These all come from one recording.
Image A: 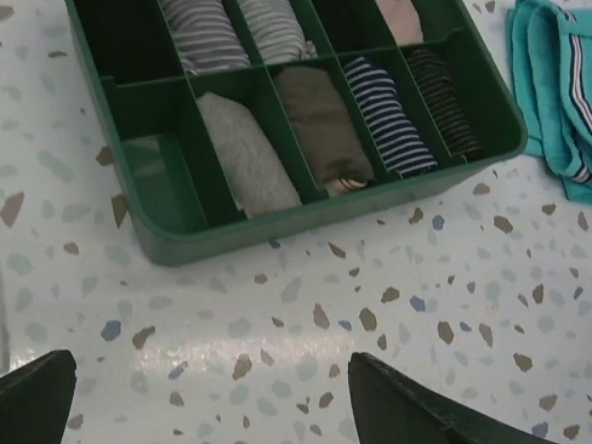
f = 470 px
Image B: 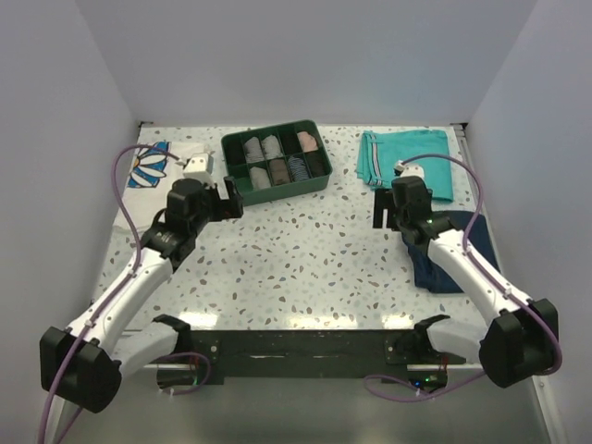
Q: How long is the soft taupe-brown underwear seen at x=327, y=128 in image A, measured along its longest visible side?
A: Roughly 0.090 m.
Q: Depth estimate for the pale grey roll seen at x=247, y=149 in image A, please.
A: Roughly 0.333 m.
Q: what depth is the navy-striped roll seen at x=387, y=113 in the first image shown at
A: Roughly 0.358 m.
